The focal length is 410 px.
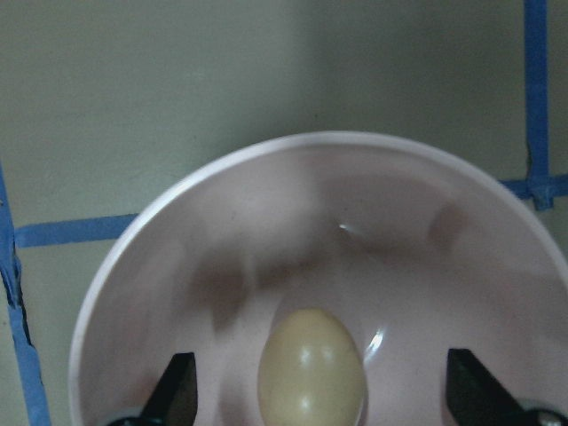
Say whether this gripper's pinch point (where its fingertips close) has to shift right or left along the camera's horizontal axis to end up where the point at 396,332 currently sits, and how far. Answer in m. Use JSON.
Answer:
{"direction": "right", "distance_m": 0.036}

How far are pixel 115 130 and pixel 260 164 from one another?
7.2cm

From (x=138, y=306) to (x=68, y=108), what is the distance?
9.0 cm

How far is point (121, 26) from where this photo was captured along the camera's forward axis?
0.547 ft

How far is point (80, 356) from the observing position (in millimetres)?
118

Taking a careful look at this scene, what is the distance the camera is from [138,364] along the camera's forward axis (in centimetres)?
14.6

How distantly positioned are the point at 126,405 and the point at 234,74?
0.131m

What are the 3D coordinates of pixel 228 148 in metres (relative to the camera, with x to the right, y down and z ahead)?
(-0.025, -0.027, 0.176)

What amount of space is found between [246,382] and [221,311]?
0.115 ft

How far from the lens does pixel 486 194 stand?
142 mm

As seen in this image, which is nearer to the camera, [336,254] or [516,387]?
[516,387]

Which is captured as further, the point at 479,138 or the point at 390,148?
the point at 479,138

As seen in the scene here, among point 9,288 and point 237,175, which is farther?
point 9,288

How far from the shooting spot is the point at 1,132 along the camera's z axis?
17.1 cm

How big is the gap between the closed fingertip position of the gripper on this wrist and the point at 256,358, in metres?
0.035

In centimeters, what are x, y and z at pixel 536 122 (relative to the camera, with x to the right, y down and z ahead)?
(10.8, -3.9, 17.8)

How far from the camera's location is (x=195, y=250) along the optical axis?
15.9 centimetres

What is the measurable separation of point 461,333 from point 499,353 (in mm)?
16

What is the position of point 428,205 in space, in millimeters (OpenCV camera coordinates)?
(52, -2, 153)

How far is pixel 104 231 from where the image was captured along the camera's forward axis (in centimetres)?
17.9

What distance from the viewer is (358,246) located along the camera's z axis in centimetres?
17.7

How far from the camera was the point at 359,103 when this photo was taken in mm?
175

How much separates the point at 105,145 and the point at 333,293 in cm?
11.7

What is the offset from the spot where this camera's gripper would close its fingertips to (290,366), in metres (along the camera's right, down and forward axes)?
(-0.011, 0.000, -0.004)

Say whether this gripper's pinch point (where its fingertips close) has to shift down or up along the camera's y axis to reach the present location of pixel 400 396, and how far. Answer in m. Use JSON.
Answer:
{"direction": "down", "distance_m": 0.022}
